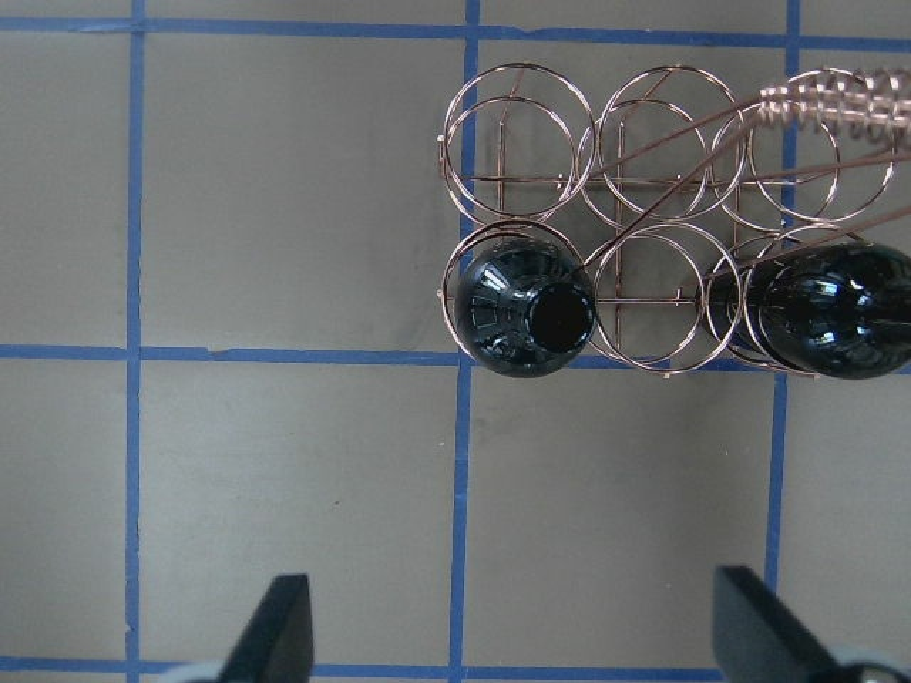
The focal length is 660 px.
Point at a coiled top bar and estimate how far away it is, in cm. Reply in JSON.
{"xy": [869, 106], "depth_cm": 16.3}
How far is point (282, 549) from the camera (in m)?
0.492
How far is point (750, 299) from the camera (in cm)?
37.8
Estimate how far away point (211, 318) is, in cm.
48.3
